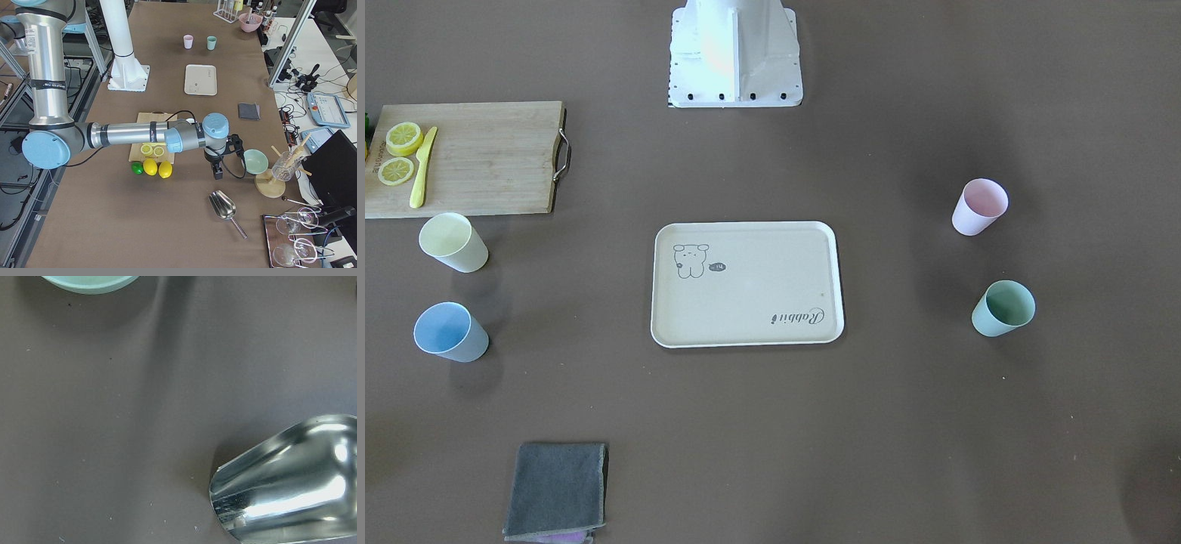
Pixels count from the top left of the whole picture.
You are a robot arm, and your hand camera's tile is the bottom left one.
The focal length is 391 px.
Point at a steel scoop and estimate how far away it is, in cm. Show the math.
Position in the image: (310, 483)
Opposite edges: (304, 421), (319, 540)
Apparent size = sqrt((319 - 304)^2 + (540 - 421)^2) = 120 px
Actual size: about 10.0 cm
Depth = focal length * actual size / apparent size = 391 * 10.0 / 120 = 32.6 cm
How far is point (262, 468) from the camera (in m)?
0.33
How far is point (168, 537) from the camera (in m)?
0.35
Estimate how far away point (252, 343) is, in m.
0.37
